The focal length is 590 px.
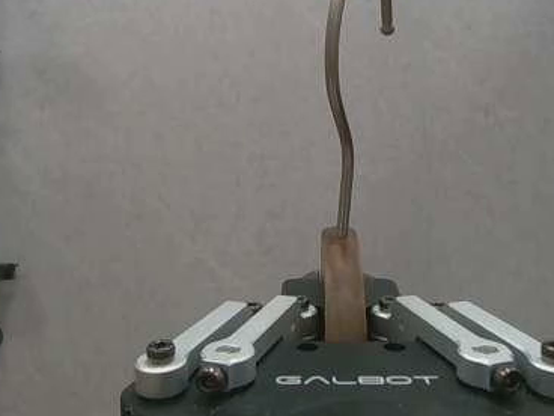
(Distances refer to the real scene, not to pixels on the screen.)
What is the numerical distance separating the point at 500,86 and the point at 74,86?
3.709ft

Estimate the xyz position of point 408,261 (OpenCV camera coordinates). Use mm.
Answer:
(341, 135, 1522)

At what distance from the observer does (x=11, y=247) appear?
4.962 feet

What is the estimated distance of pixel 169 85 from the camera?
5.034 ft

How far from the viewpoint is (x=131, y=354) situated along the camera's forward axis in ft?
4.928

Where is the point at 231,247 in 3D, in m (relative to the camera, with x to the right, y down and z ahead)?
(-0.114, 0.098, 1.519)

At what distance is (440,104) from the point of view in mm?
1540

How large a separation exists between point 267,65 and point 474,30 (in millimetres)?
578

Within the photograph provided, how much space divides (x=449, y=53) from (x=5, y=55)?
3.852 feet

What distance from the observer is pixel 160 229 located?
1.519 m

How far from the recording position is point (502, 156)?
5.041 ft

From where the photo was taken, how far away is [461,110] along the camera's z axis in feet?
5.052

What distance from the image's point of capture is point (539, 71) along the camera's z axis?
5.076 ft

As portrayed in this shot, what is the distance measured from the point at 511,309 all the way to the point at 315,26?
2.921ft
